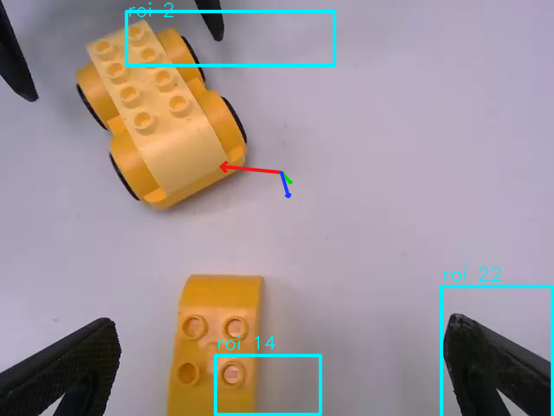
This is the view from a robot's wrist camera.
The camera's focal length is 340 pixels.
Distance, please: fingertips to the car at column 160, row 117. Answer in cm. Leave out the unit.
10.4
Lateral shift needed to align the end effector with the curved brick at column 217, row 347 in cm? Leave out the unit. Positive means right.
-2.3
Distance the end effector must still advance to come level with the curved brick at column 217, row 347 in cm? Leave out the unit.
2.0
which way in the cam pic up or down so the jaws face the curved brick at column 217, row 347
down
